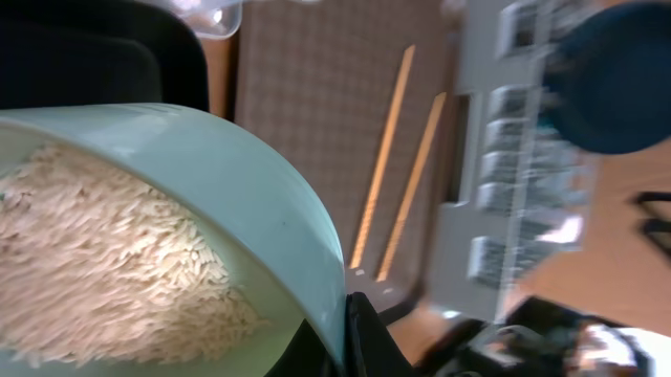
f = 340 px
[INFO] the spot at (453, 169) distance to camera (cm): 45
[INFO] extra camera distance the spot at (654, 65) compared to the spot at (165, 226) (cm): 32
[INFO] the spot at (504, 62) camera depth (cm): 40
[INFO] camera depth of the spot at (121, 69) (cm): 18
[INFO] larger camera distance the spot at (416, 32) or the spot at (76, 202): spot at (416, 32)
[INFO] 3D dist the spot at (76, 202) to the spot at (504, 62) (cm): 44
